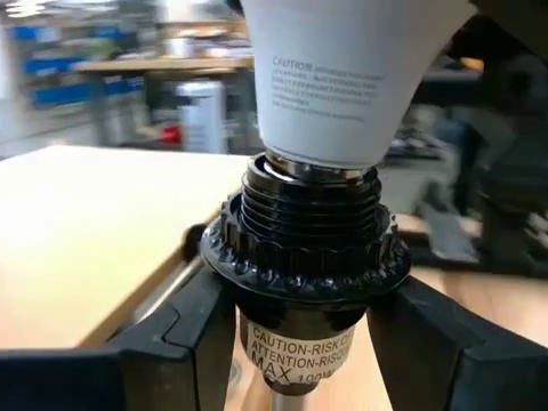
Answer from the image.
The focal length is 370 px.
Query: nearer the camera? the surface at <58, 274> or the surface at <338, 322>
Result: the surface at <338, 322>
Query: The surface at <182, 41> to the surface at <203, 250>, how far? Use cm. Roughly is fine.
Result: approximately 268 cm
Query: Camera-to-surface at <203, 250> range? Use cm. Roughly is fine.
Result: approximately 9 cm
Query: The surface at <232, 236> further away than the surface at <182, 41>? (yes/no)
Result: no
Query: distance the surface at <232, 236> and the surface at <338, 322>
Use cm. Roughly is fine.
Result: approximately 3 cm
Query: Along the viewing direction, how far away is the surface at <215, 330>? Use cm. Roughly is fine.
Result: approximately 7 cm
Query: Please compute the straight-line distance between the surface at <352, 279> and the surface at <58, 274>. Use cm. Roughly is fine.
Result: approximately 53 cm
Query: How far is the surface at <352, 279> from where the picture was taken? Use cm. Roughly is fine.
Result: approximately 8 cm
